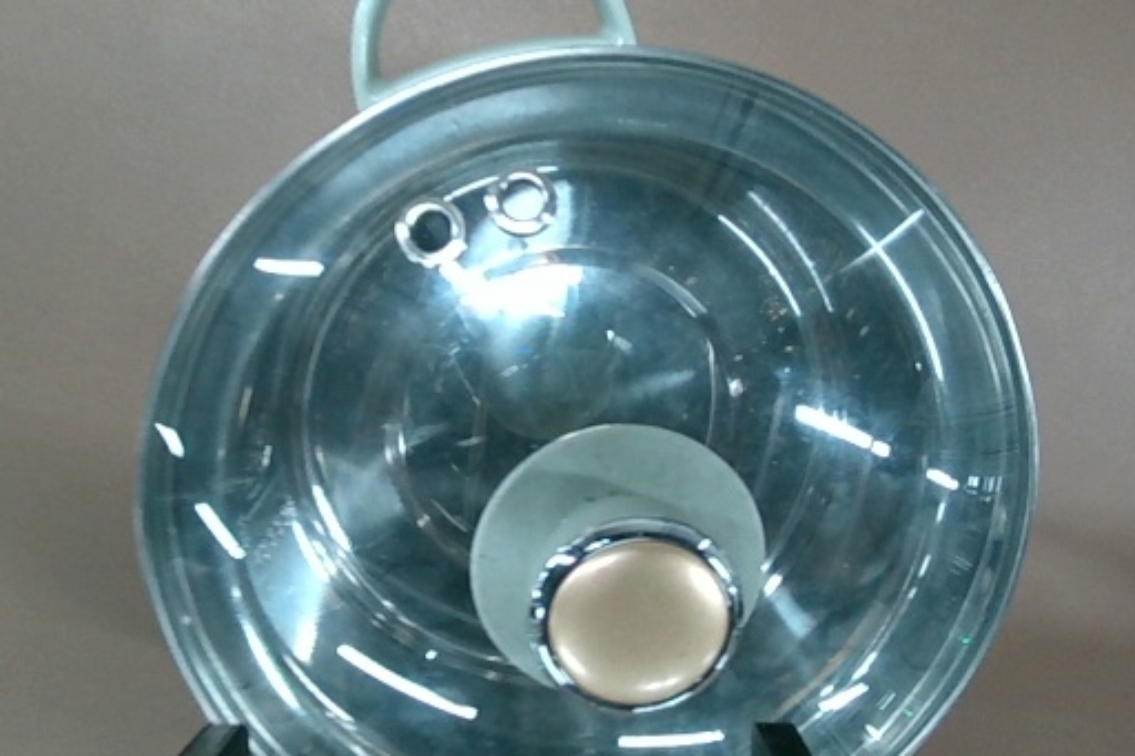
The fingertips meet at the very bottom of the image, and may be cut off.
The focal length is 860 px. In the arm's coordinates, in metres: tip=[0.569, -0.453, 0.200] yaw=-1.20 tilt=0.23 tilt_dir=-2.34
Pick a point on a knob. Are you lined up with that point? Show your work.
Knob: at (639, 615)
Spot straight below the gripper: (497, 660)
Offset right in the image ≈ 0.029 m
Offset up in the image ≈ 0.019 m
Image right, in the arm's axes = (cos(yaw), sin(yaw)) = (cos(-1.20), sin(-1.20)) = (0.362, -0.932)
Image up, in the arm's axes = (-sin(yaw), cos(yaw)) = (0.932, 0.362)
Move = offset right × image right + offset up × image up = 0.029 × (0.362, -0.932) + 0.019 × (0.932, 0.362) = (0.028, -0.020) m
Goal = tip + move = (0.569, -0.453) + (0.028, -0.020) = (0.597, -0.473) m
Length of the move = √(0.028² + (-0.020)²) = 0.034 m
Lined up (within 0.02 m)? 0.034 ≥ 0.02, so no
